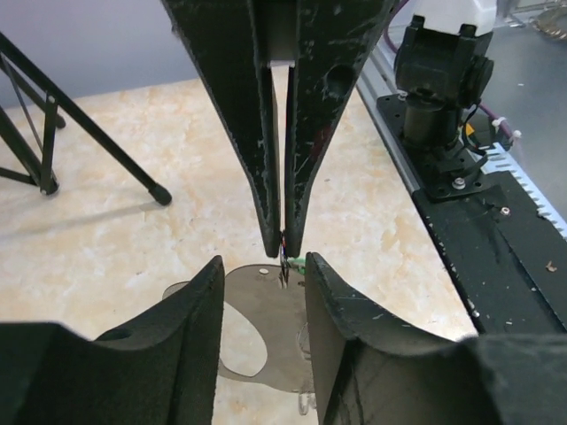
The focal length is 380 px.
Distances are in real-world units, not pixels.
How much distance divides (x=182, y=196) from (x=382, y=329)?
0.407 metres

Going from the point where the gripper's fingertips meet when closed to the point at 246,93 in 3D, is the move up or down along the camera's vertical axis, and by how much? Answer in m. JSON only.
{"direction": "up", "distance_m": 0.051}

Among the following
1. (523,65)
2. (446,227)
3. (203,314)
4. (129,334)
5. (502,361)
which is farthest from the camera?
(523,65)

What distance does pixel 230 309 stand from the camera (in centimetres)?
35.8

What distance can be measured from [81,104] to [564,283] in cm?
68.9

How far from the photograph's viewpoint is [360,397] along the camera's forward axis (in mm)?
63

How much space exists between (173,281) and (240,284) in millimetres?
70

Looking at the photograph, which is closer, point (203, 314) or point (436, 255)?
point (203, 314)

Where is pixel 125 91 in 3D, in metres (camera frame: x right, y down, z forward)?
(-0.268, -0.204, 0.632)

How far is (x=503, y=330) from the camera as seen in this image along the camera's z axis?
32.9 centimetres

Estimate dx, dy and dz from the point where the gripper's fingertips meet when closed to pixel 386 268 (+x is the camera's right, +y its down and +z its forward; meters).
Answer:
(0.107, 0.035, 0.229)

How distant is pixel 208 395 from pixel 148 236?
345 millimetres

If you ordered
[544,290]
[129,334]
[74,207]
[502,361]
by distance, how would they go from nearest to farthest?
[502,361], [129,334], [544,290], [74,207]

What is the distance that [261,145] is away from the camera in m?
0.114

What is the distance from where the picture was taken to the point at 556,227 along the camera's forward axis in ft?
1.274

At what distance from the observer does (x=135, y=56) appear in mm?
650

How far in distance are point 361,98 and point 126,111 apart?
0.362 meters

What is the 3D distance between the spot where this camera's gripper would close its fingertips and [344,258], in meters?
0.250

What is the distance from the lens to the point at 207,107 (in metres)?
0.581

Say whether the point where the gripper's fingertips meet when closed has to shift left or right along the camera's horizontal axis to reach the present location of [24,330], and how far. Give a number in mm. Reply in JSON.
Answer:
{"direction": "left", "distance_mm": 16}

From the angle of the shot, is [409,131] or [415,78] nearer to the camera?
[415,78]

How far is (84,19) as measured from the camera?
59.5 centimetres

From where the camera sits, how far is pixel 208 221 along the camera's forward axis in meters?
0.431

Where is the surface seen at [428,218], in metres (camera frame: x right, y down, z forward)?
(0.152, 0.006, 0.411)

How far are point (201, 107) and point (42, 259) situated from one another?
30.9cm

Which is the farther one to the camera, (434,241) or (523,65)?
(523,65)

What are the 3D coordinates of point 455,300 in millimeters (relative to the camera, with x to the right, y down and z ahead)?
(155, 80, 351)
